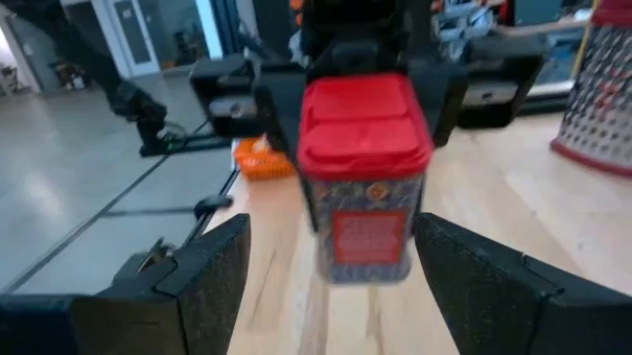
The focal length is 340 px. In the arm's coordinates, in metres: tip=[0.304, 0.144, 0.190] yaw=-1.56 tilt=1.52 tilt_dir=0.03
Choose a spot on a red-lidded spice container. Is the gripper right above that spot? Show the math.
Red-lidded spice container: pixel (366, 141)
Spot straight below the gripper: below the picture
Offset right in the picture ≈ 0.018 m
Offset up in the picture ≈ 0.028 m
Picture right, in the arm's axes = (cos(yaw), sin(yaw)) = (cos(-1.56), sin(-1.56)) = (0.011, -1.000)
Picture up, in the arm's axes = (-sin(yaw), cos(yaw)) = (1.000, 0.011)
Move = offset right * picture right + offset up * picture up = 0.018 * (0.011, -1.000) + 0.028 * (1.000, 0.011) = (0.028, -0.018) m
Target = tip + move = (0.304, 0.144) + (0.028, -0.018) = (0.332, 0.126) m
Length of the move = sqrt(0.028^2 + (-0.018)^2) = 0.033 m
Lined up (within 0.02 m)? 0.033 >= 0.02, so no
